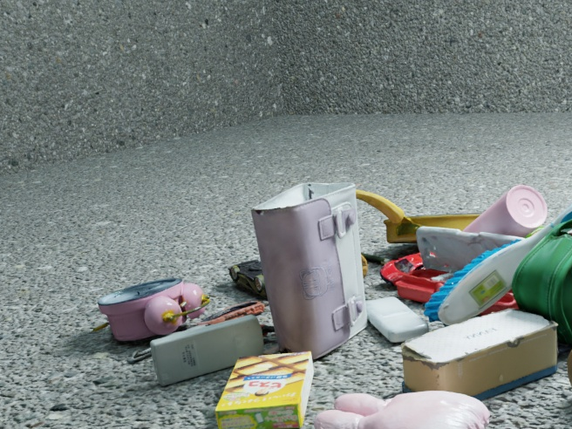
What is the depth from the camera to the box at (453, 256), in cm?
112.1
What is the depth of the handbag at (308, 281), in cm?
100.3
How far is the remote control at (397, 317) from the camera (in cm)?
106.4
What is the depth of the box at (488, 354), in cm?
87.6
